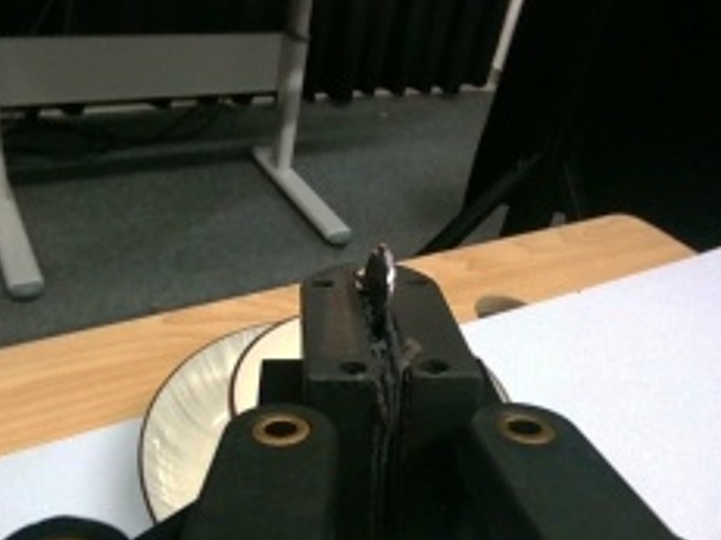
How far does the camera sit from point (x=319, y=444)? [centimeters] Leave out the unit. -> 6.9
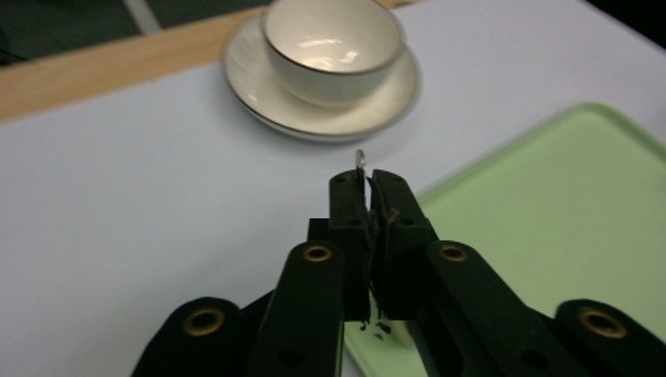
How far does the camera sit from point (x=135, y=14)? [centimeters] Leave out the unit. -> 127.4
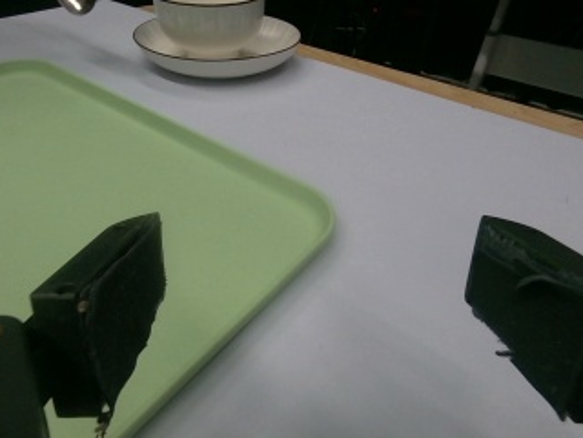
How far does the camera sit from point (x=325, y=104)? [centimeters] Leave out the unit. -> 37.4
